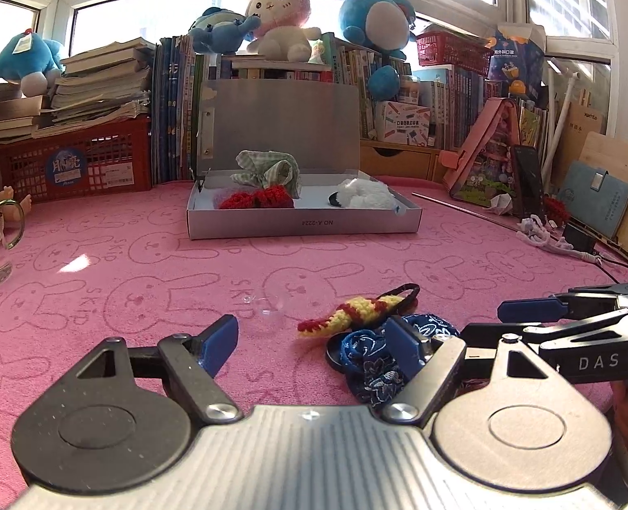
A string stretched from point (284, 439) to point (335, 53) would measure 68.4 cm.
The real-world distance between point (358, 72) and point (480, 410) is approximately 71.1 cm.
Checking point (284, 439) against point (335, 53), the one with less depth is point (284, 439).
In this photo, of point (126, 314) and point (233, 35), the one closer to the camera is point (126, 314).
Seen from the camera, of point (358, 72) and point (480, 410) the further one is point (358, 72).
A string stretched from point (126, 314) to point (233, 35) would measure 56.7 cm.
